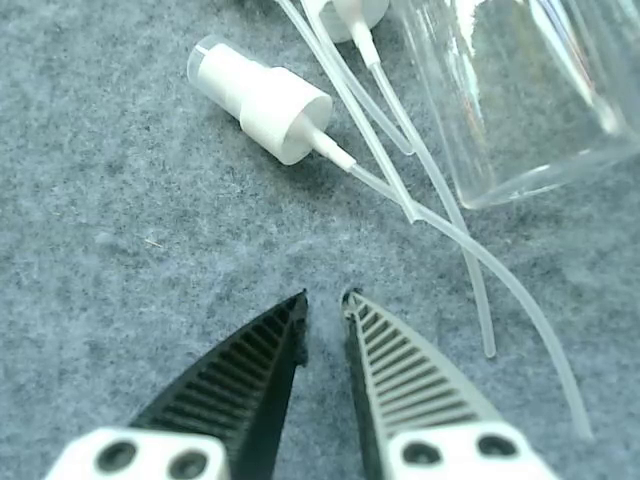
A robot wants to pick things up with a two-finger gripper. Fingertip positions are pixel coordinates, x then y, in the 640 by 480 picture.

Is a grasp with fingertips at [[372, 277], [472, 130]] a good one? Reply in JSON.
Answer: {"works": false, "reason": "misses"}

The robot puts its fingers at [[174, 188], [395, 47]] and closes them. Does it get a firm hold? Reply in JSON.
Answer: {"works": false, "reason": "blocked"}

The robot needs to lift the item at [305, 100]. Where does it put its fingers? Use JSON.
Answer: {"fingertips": [[166, 90], [407, 154]]}

